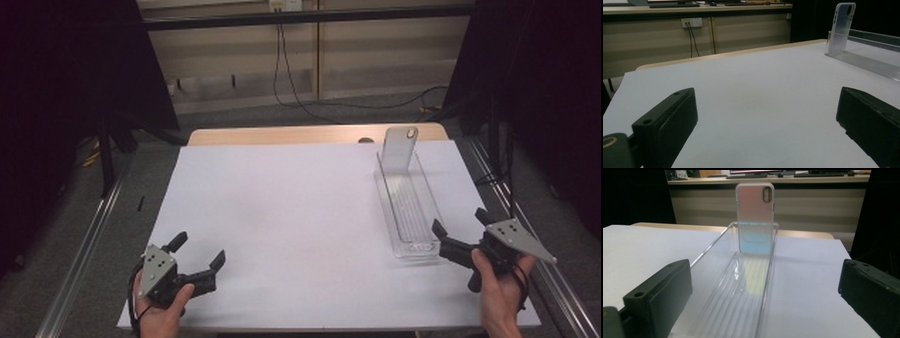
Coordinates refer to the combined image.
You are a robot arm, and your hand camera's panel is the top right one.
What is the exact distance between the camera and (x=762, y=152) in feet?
0.60

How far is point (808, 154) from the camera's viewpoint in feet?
0.59

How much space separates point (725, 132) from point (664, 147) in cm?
15.1

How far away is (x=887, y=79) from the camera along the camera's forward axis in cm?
34.5

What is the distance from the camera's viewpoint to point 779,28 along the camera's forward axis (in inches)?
71.39

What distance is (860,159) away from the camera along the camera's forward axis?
0.17 m

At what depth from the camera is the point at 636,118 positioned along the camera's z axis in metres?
0.23

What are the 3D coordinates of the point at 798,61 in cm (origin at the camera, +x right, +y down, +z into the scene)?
(13.7, -6.5, 43.6)

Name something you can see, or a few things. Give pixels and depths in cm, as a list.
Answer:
- wall socket [691, 22]: 129.9 cm

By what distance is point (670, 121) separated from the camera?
67mm

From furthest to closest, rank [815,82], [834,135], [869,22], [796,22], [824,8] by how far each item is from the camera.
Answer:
[796,22]
[824,8]
[869,22]
[815,82]
[834,135]

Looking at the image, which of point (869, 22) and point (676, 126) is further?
point (869, 22)

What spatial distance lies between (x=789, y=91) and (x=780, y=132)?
0.11m

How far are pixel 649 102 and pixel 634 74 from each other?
148mm

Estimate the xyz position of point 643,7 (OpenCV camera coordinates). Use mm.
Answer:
(-921, -653, 1285)

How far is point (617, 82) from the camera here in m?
1.59

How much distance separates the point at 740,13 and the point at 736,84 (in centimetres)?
122.8

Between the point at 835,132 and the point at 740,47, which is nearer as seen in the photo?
the point at 835,132
